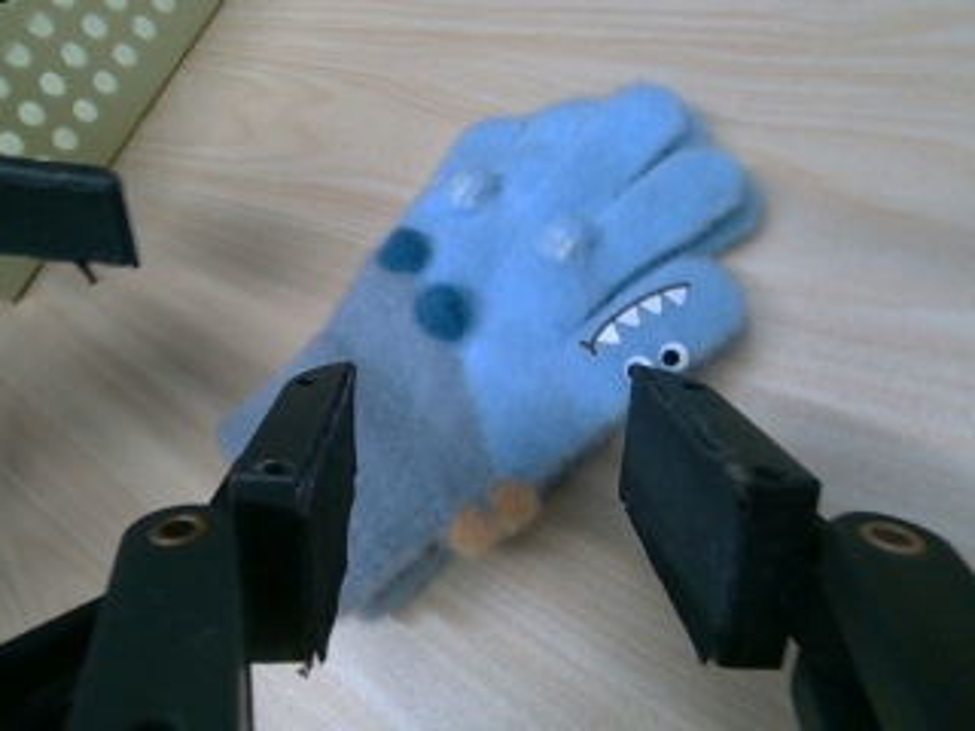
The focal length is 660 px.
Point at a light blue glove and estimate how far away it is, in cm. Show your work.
Location: (540, 281)
Edges: (397, 229), (595, 445)
Size in pixels = sqrt((595 - 397)**2 + (445 - 229)**2) = 293 px
True size ~ 6.9 cm
Depth = focal length * true size / size in pixels = 660 * 6.9 / 293 = 15.5 cm
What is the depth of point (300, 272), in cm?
21.0
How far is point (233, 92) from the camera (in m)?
0.274
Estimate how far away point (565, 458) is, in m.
0.135
